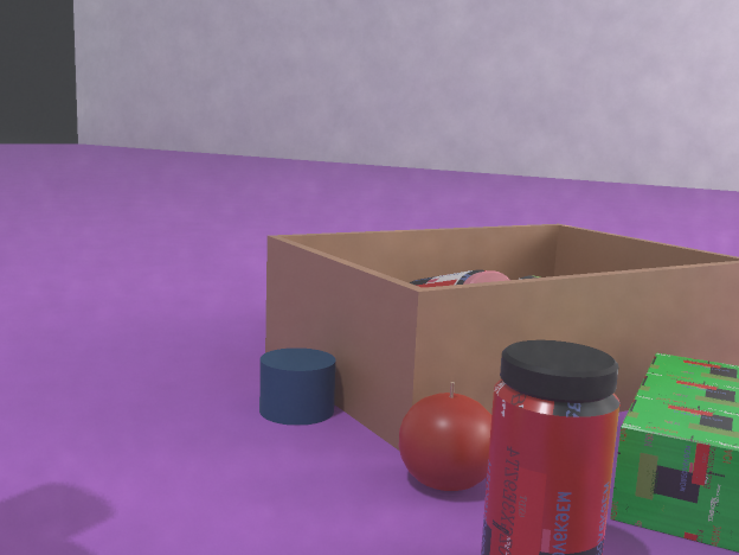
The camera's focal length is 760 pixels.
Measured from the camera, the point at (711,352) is 692 mm away.
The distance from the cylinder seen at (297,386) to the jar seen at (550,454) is 266 mm.
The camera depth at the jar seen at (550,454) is 350 mm.
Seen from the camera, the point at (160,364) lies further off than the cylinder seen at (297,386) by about 134 mm.
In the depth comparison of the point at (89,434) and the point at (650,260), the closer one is the point at (89,434).
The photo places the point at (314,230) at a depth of 1628 mm.
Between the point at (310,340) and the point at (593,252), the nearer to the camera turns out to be the point at (310,340).
